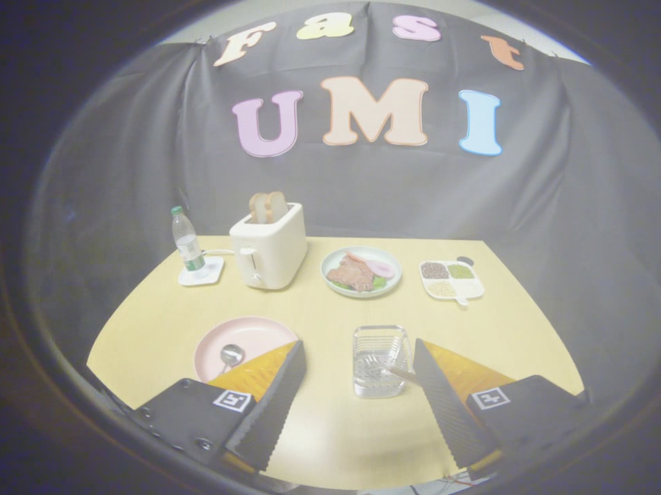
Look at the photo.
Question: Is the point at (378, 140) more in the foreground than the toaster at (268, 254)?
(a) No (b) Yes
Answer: (a) No

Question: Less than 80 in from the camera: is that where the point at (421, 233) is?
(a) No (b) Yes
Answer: (b) Yes

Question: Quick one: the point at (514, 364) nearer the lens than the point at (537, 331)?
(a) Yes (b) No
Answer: (a) Yes

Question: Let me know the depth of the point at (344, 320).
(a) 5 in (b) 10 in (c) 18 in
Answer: (c) 18 in

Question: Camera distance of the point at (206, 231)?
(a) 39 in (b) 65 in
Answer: (a) 39 in

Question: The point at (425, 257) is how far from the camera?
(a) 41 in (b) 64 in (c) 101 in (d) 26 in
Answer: (d) 26 in

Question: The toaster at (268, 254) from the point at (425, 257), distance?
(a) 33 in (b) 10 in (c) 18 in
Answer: (c) 18 in

